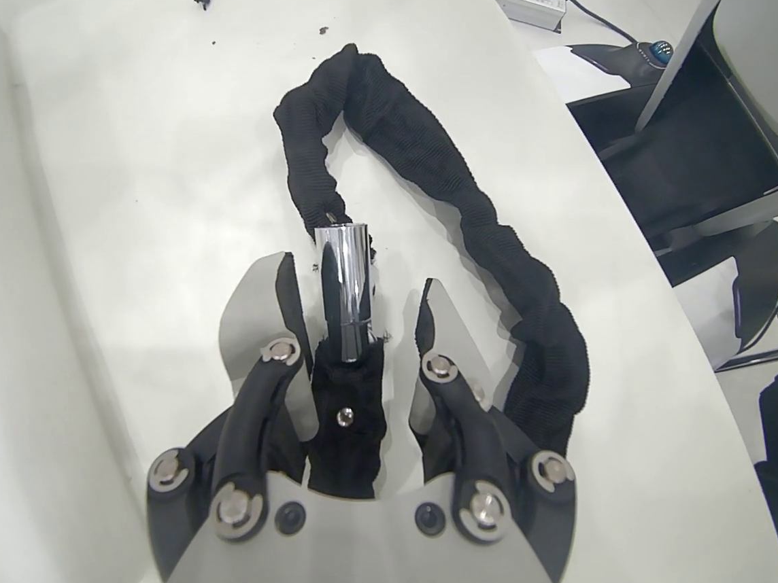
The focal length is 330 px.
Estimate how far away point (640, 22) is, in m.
1.032
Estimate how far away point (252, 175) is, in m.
0.156
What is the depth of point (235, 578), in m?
0.051
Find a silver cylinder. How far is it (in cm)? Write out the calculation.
Position in the image: (343, 246)
Edges: (340, 225), (356, 360)
Apparent size = sqrt((356 - 340)^2 + (360 - 225)^2) = 136 px
True size ≈ 4.6 cm
Depth = focal length * true size / apparent size = 330 * 4.6 / 136 = 11.2 cm
